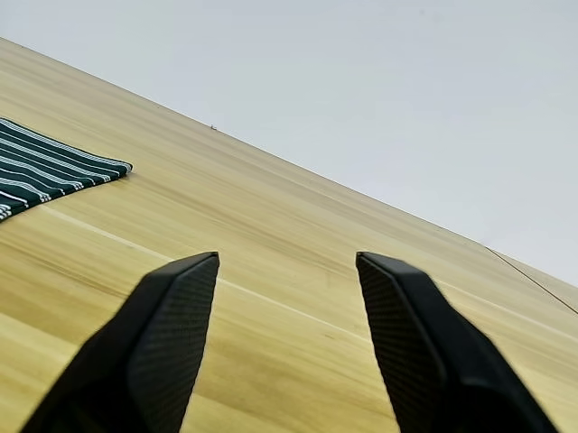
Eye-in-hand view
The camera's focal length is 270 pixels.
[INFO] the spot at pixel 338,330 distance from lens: 19.9 centimetres
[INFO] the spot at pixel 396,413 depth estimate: 7.0 centimetres
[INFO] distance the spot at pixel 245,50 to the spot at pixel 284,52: 8.7 centimetres
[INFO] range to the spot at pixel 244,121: 64.7 centimetres
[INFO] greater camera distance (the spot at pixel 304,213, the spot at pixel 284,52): the spot at pixel 284,52
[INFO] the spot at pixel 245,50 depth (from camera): 59.0 centimetres
